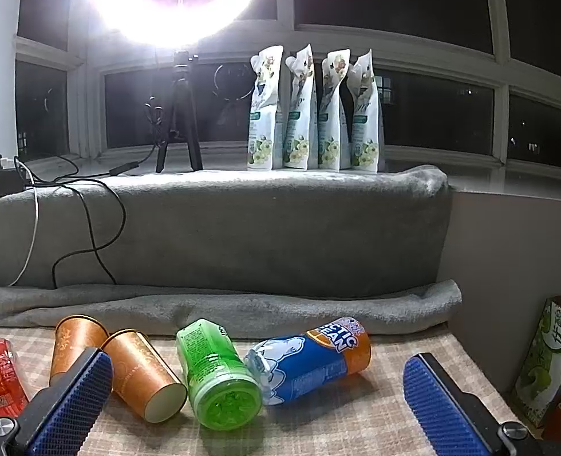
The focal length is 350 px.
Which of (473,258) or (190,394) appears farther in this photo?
(473,258)

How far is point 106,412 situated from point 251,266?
261 millimetres

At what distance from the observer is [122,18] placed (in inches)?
17.43

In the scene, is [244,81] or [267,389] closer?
[267,389]

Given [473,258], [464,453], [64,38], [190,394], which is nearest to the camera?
[464,453]

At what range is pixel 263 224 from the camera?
0.454 m

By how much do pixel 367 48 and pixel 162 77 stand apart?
0.721 meters

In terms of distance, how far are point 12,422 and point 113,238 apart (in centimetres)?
41.9

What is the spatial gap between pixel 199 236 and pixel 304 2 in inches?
40.03

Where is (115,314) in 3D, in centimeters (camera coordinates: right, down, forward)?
(-21.8, 11.2, 42.2)

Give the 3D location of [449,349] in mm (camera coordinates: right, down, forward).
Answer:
(220, 150, 397)

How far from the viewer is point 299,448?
0.877ft

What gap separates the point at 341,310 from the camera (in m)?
0.423

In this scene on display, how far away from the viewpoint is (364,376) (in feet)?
1.194

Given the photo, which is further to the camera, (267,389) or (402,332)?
(402,332)

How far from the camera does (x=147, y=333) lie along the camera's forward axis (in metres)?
0.426

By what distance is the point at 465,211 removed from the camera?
468 millimetres

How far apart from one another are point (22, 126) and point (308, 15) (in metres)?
0.984

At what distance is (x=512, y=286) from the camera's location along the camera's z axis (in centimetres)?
51.1

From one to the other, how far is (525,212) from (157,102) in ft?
1.968

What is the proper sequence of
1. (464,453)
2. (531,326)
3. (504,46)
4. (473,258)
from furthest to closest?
1. (504,46)
2. (531,326)
3. (473,258)
4. (464,453)

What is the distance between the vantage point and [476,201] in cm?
46.6

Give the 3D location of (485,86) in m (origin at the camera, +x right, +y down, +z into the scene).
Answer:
(0.833, -0.579, 1.171)
